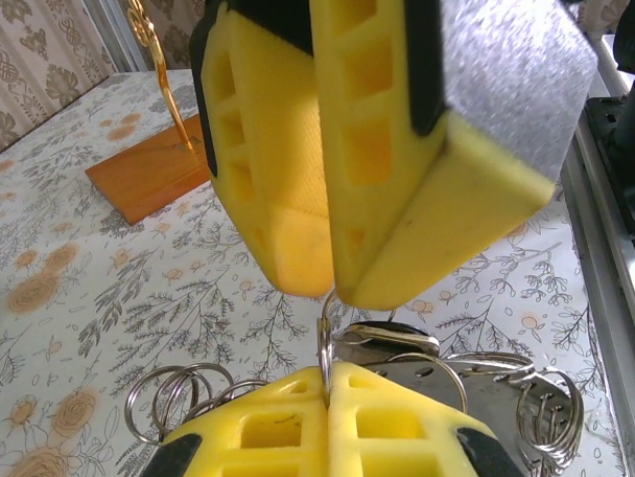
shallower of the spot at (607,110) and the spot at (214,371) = The spot at (214,371)
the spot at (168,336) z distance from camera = 30 centimetres
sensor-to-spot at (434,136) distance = 5 centimetres
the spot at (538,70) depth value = 6 centimetres
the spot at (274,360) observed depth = 27 centimetres
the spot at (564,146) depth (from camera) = 7 centimetres
